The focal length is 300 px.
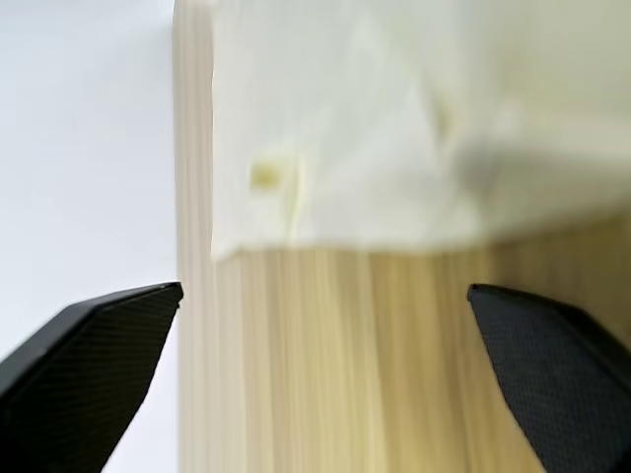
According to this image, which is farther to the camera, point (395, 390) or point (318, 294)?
point (318, 294)

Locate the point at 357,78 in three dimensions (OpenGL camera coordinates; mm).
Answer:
(20, 98, -166)

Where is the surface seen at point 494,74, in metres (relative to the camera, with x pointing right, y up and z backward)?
(0.063, 0.066, -0.109)

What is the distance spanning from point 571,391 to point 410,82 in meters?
0.134

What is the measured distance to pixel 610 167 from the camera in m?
0.083

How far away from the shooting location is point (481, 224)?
110 millimetres

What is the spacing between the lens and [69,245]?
48.6 cm

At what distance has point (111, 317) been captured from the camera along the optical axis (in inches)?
2.55

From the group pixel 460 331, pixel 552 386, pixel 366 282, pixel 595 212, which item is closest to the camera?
pixel 552 386

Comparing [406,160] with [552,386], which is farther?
[406,160]

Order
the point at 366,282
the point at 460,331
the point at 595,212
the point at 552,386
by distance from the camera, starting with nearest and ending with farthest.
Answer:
the point at 552,386 → the point at 595,212 → the point at 460,331 → the point at 366,282

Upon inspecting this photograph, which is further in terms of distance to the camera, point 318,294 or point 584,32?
point 318,294

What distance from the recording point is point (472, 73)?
0.115 meters

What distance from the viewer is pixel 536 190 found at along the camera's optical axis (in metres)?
0.097

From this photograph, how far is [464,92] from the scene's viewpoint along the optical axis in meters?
0.117

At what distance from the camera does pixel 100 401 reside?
2.38 inches

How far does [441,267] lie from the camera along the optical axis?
121 mm

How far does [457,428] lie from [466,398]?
13 millimetres

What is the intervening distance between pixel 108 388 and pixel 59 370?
0.047 ft

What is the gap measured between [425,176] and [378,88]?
59mm

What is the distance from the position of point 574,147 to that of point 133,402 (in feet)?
0.462

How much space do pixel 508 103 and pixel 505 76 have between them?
0.035ft

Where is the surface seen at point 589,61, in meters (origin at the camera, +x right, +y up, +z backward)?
(0.080, 0.058, -0.087)
